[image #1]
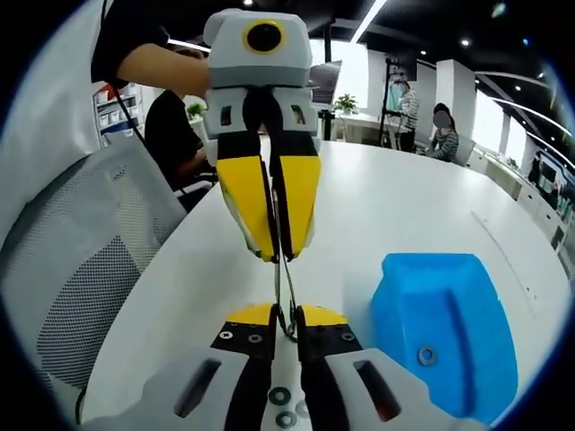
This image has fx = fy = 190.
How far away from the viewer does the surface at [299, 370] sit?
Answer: It's about 10.7 cm away.
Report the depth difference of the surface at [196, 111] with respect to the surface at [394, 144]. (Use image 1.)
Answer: by 101.3 cm
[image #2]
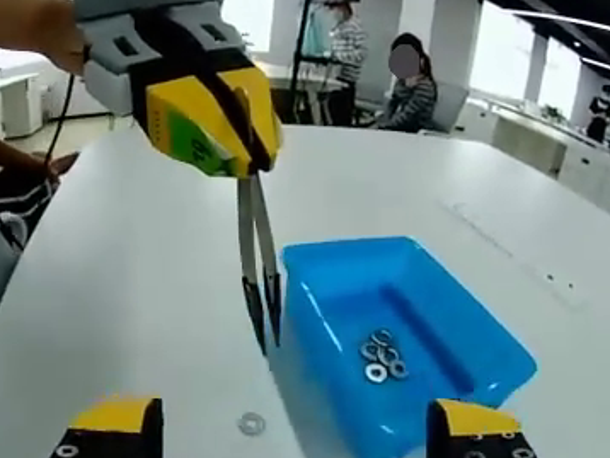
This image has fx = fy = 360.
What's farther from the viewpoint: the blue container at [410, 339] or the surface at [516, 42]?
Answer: The surface at [516, 42] is more distant.
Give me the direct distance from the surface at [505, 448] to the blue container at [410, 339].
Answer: Just about 20.4 cm.
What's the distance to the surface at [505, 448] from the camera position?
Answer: Its depth is about 6.7 cm.
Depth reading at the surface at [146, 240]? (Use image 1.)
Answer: Maybe 22.4 cm.
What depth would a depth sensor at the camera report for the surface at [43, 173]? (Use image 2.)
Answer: It's roughly 82.1 cm from the lens.
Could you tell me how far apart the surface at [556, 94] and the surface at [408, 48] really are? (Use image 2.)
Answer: Best guess: 489.5 cm.
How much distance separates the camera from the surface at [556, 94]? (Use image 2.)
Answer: Somewhere near 493.9 cm.
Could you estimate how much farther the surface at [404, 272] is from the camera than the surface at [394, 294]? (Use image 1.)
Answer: Estimated 2.6 cm.
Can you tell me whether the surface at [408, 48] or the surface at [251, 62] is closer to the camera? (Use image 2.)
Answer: It looks like the surface at [251, 62] is nearer.
